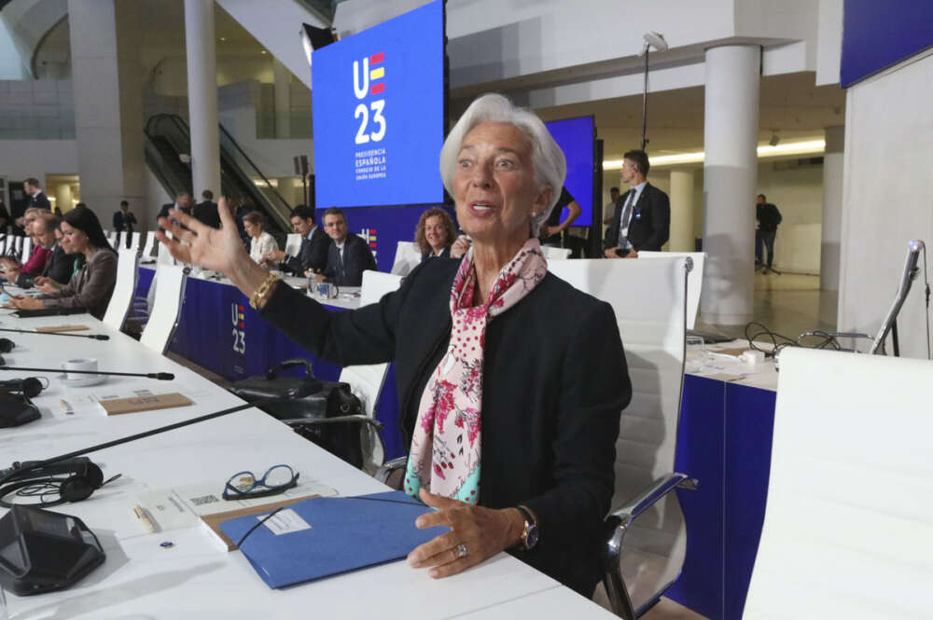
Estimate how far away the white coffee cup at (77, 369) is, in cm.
227.1
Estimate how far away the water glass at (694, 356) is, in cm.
255.5
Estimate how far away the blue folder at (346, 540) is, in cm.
105.8
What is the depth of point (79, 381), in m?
2.21
